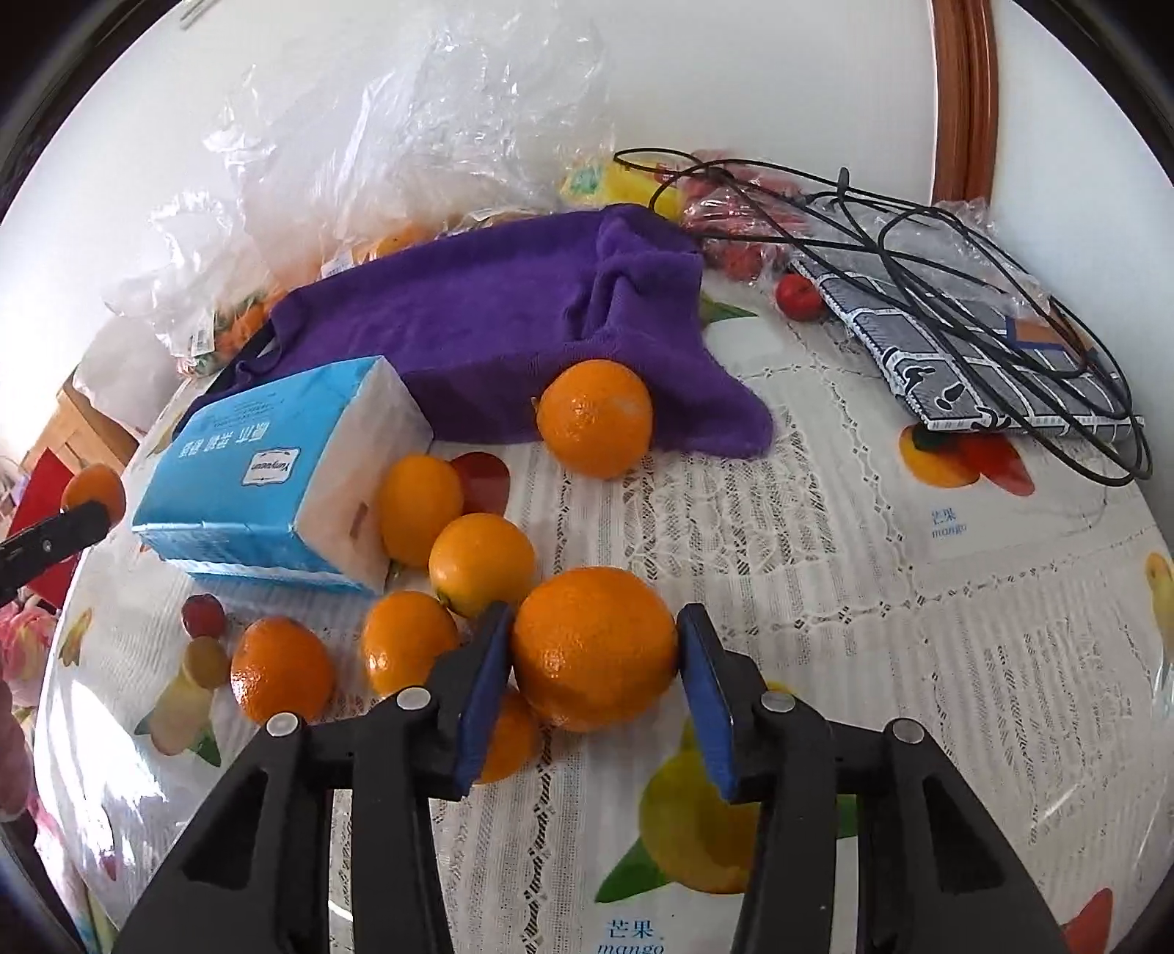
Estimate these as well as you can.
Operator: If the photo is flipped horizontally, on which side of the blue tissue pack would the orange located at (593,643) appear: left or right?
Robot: left
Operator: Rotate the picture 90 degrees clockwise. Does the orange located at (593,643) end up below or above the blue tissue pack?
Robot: below
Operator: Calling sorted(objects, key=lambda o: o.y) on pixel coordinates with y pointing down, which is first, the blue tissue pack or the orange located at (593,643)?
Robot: the blue tissue pack
